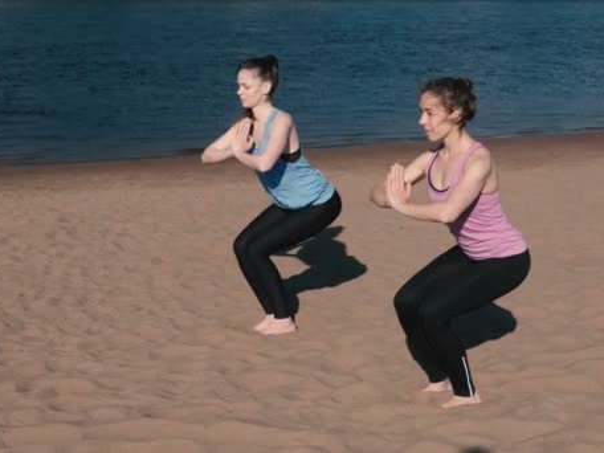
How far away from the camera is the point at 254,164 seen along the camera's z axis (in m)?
6.51

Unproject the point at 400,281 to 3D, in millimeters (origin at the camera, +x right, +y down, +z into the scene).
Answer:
(810, 451, 8687)

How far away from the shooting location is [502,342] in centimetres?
698

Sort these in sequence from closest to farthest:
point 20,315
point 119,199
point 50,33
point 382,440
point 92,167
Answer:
point 382,440
point 20,315
point 119,199
point 92,167
point 50,33

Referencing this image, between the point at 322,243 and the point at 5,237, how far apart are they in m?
3.10

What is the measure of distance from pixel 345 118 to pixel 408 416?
1536 centimetres

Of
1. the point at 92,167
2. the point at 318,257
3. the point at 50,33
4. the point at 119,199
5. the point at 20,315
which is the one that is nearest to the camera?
the point at 20,315

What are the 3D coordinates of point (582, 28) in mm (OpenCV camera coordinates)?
(11278, -7977, 42860)

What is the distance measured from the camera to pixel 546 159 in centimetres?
1539

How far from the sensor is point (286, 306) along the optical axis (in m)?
7.25

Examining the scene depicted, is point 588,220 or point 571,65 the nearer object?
point 588,220

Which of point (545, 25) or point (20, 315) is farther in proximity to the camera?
point (545, 25)

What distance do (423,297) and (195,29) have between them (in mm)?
37518

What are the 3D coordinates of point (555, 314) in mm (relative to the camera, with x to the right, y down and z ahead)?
(1803, 627, 7563)

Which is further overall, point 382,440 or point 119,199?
point 119,199

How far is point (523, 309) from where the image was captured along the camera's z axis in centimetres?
775

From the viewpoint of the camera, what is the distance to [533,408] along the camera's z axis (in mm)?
5523

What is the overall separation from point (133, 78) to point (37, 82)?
251 cm

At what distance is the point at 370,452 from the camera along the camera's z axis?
504 centimetres

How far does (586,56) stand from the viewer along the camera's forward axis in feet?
106

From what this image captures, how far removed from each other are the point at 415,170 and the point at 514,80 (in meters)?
22.0

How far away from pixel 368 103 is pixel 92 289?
14.8m

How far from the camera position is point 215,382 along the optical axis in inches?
244
